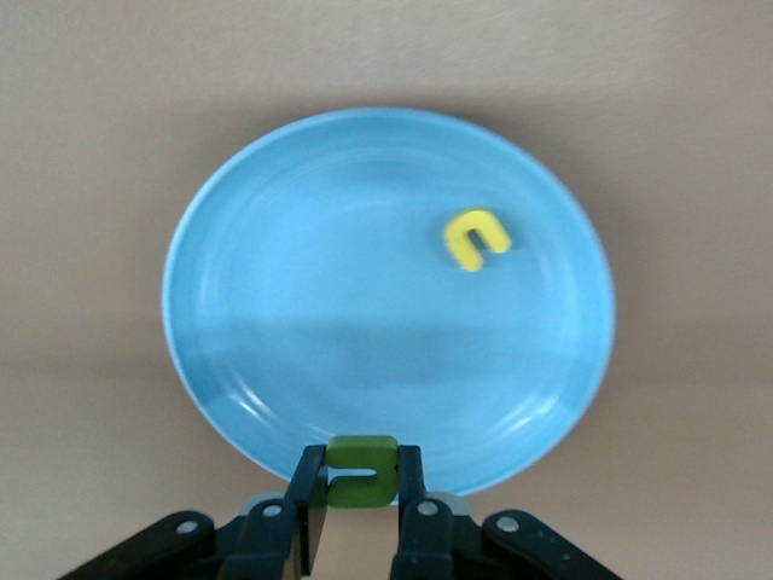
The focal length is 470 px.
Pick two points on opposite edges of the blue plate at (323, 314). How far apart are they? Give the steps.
True size ≈ 19.0 cm
Edges: (165, 277), (612, 317)
Size in pixels = √((612 − 165)² + (317 − 277)²) = 449 px
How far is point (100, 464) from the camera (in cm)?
27.6
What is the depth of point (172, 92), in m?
0.19
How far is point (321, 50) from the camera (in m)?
0.18
